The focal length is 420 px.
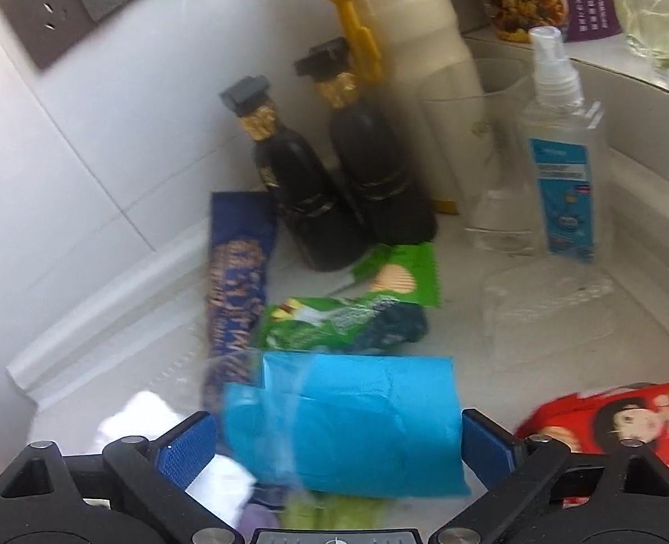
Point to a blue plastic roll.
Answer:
(354, 421)

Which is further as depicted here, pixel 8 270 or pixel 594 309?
pixel 8 270

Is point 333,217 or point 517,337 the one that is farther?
point 333,217

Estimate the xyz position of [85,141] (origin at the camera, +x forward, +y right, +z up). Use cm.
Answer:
(29.0, -20.3, 11.2)

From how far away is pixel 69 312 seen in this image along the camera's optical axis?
0.365 m

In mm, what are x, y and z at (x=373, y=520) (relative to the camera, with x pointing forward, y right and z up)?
(163, 17, -110)

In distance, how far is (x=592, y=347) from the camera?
182mm

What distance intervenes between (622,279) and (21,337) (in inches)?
21.19

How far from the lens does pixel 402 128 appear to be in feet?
0.847

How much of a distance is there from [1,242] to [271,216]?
10.59 inches

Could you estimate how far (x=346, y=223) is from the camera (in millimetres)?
304

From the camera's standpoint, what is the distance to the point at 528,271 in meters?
0.235

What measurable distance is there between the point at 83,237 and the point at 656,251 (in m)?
0.431

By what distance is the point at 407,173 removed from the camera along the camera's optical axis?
0.272 metres

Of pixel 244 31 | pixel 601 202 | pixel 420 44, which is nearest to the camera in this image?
pixel 601 202

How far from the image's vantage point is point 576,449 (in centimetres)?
11.6

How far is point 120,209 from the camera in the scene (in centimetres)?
32.9

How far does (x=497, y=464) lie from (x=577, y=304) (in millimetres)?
151
